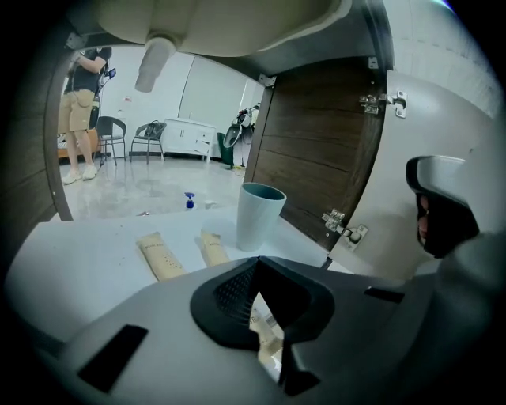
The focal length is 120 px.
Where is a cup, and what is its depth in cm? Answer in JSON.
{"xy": [260, 216], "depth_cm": 18.2}
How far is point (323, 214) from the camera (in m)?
0.268
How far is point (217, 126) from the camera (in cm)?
275.7
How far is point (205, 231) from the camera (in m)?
0.248
